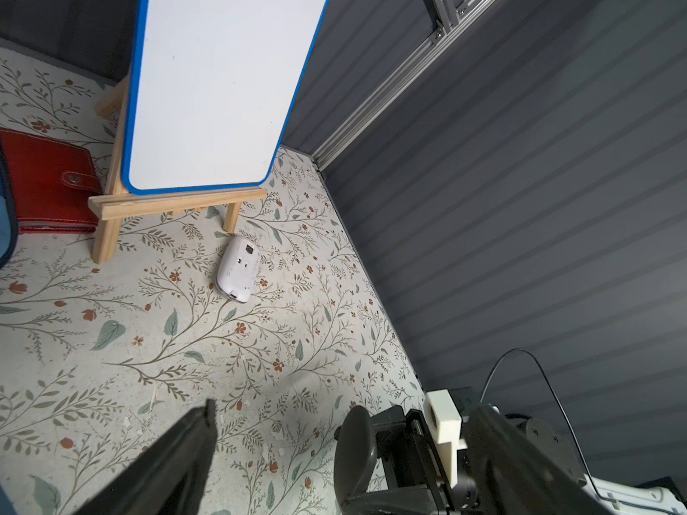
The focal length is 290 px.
Estimate the camera's range to point (x=107, y=427). Report lengths in mm. Return JSON. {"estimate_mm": 251}
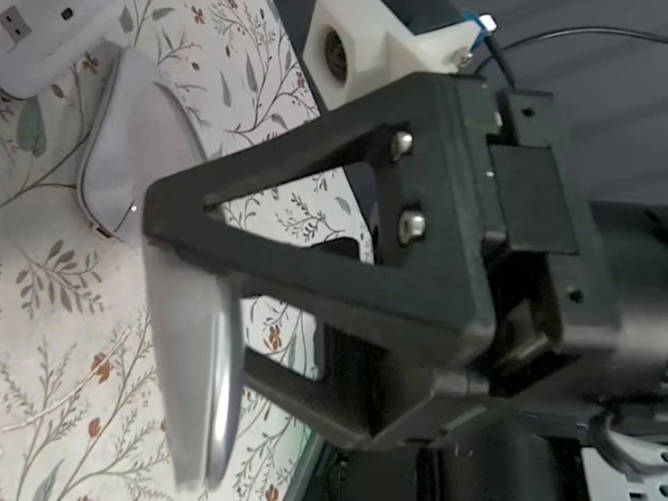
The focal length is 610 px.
Estimate the camera's range to point (x=146, y=372). Report lengths in mm. Return JSON. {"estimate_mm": 295}
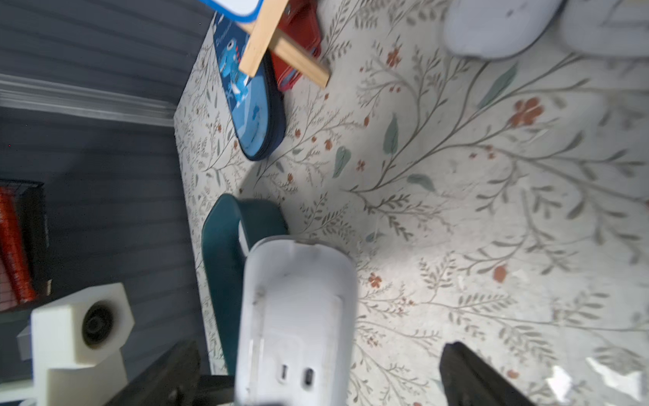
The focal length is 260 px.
Estimate the camera's range to point (x=151, y=319). Report lengths in mm. Return JSON. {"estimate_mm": 594}
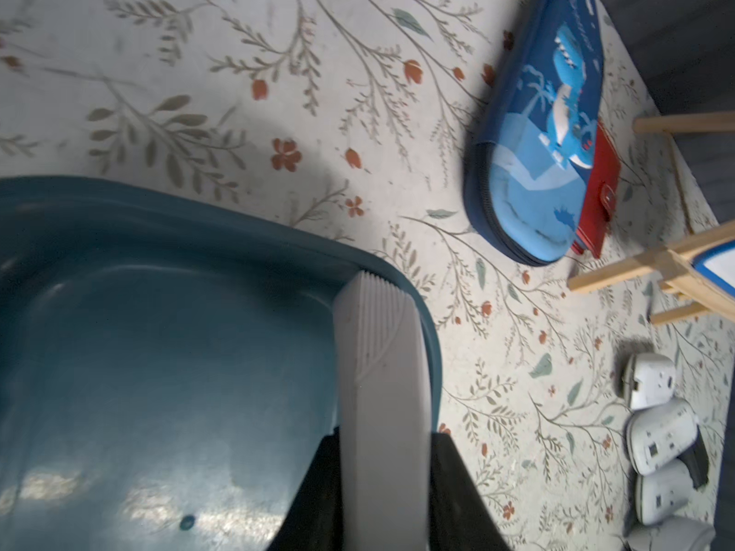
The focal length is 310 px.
Estimate the camera's range to point (x=94, y=301). Report lengths in mm. Return JSON. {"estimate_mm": 121}
